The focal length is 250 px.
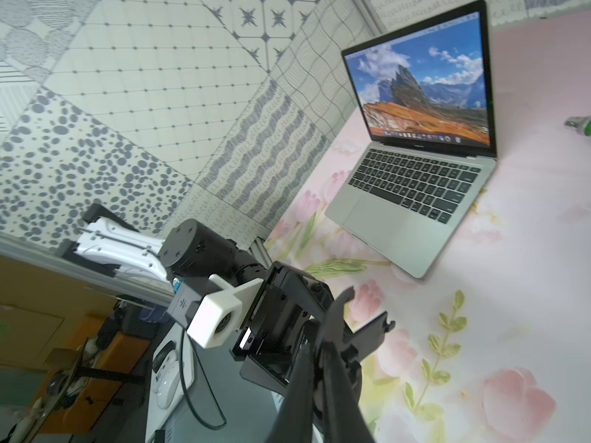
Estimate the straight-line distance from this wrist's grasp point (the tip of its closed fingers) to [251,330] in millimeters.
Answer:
177

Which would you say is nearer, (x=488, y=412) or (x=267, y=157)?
(x=488, y=412)

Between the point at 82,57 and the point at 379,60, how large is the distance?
61.7cm

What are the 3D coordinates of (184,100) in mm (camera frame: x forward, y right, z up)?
(651, -278, 287)

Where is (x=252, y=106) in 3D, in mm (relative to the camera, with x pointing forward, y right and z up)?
(711, -120, 305)

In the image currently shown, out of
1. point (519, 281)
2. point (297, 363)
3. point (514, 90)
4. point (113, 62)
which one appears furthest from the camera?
point (113, 62)

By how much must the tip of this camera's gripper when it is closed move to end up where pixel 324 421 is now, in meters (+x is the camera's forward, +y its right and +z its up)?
(-0.027, -0.001, -0.002)

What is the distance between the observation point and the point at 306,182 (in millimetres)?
791

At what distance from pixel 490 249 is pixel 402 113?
281mm

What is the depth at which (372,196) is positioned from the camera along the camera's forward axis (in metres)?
0.527

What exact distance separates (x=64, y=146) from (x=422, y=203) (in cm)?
78.0

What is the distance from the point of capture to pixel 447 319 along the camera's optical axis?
0.327 meters

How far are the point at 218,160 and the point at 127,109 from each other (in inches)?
8.91

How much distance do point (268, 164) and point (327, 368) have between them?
74.4cm

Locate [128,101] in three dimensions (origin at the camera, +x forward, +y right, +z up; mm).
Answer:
(613, -389, 264)

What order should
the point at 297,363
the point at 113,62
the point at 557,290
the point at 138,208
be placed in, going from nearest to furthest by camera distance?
the point at 297,363, the point at 557,290, the point at 113,62, the point at 138,208

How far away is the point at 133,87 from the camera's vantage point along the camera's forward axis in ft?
1.991

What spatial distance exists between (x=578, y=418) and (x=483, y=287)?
133 millimetres

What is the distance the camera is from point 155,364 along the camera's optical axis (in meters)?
0.858

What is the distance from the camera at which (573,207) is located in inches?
10.80

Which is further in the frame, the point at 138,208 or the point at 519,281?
the point at 138,208

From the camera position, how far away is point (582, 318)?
9.24 inches

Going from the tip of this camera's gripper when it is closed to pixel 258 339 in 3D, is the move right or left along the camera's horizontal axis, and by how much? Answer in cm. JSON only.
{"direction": "left", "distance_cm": 4.6}

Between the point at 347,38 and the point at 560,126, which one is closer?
the point at 560,126

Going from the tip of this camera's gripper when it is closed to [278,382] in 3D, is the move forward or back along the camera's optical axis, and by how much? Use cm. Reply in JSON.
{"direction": "forward", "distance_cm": 13.4}

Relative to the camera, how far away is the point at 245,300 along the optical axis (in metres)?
0.250

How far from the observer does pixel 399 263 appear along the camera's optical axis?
0.411 metres
